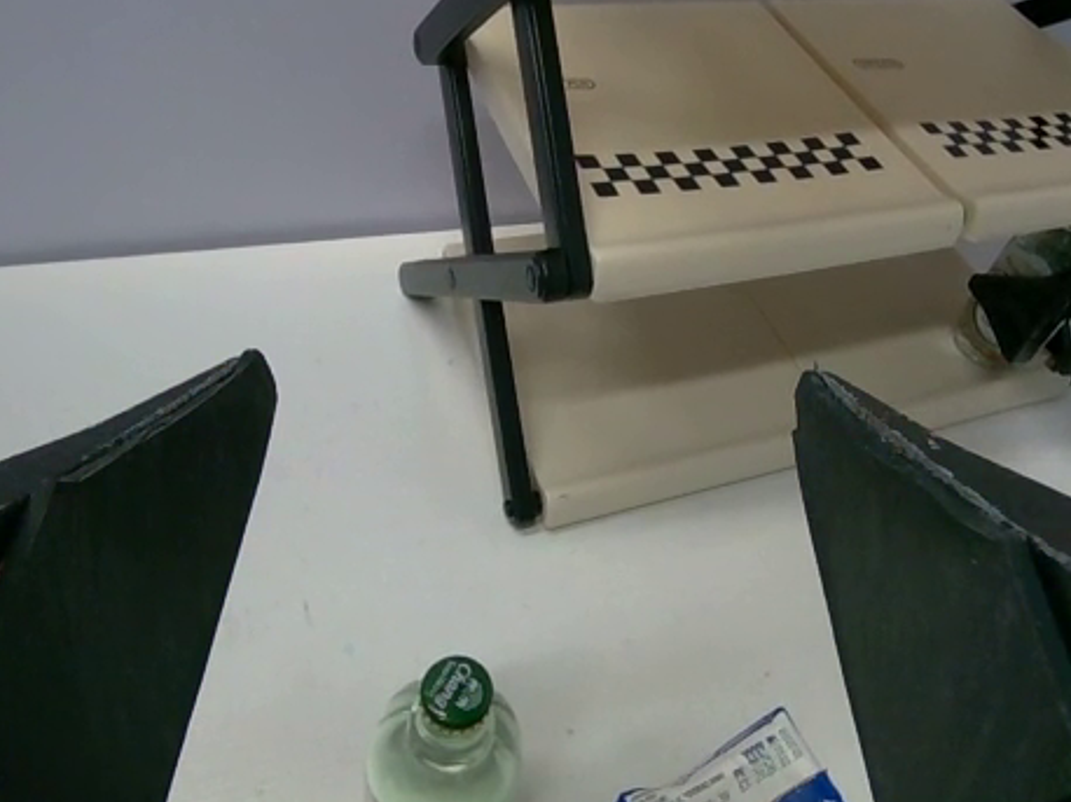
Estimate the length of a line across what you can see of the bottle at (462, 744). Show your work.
Real span ~ 5.7 cm
Edge pixels: (372, 744), (517, 744)
Apparent span = 517 - 372 = 145 px
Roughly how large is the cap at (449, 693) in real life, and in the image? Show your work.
Real span ~ 2.6 cm
Edge pixels: (422, 693), (492, 693)
Apparent span = 492 - 422 = 70 px
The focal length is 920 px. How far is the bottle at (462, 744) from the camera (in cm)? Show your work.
Distance from the camera = focal length * real span / apparent span = 920 * 5.7 / 145 = 36.2 cm
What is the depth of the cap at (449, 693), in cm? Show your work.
Distance from the camera = focal length * real span / apparent span = 920 * 2.6 / 70 = 34.2 cm
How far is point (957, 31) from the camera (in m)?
0.689
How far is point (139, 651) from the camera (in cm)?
10.5
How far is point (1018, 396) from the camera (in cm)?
72.9
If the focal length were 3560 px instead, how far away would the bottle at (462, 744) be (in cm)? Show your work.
Distance from the camera = focal length * real span / apparent span = 3560 * 5.7 / 145 = 139.9 cm
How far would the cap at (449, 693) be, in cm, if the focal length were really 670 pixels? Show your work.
Distance from the camera = focal length * real span / apparent span = 670 * 2.6 / 70 = 24.9 cm
